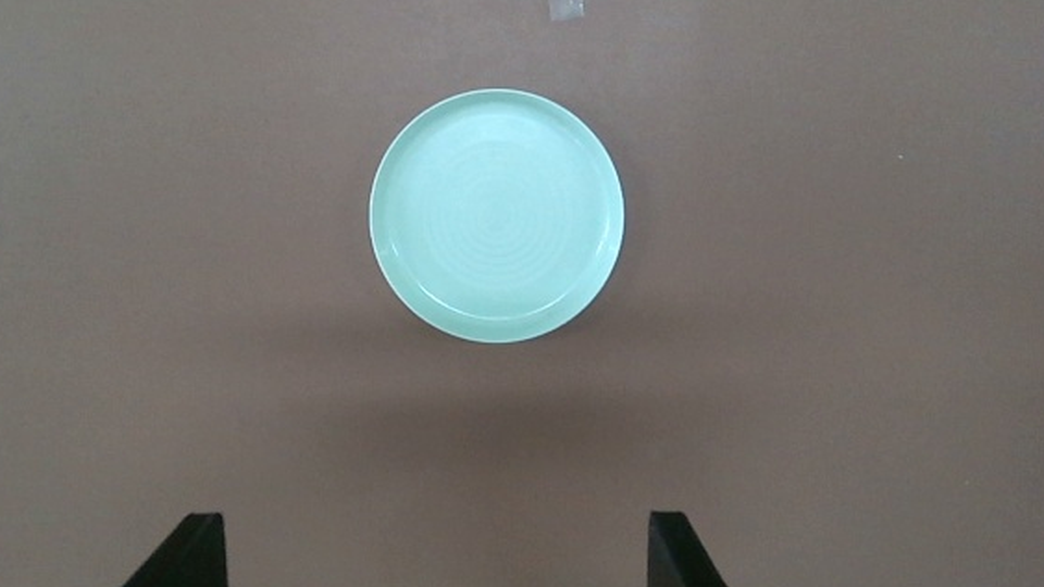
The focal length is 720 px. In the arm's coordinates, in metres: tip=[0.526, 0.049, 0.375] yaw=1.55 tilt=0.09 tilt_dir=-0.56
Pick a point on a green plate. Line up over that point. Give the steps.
Green plate: at (498, 215)
Where the gripper would land: (493, 256)
Error right in the picture ~ 0.004 m
Error up in the picture ~ 0.031 m
Picture right, in the arm's axes = (cos(yaw), sin(yaw)) = (cos(1.55), sin(1.55)) = (0.021, 1.000)
Picture up, in the arm's axes = (-sin(yaw), cos(yaw)) = (-1.000, 0.021)
Move = error right * picture right + error up * picture up = 0.004 * (0.021, 1.000) + 0.031 * (-1.000, 0.021) = (-0.031, 0.005) m
Target = tip + move = (0.526, 0.049) + (-0.031, 0.005) = (0.495, 0.054) m
Distance to move = sqrt((-0.031)**2 + 0.005**2) = 0.031 m
Lined up to begin with (within 0.02 m)? 0.031 >= 0.02, so no
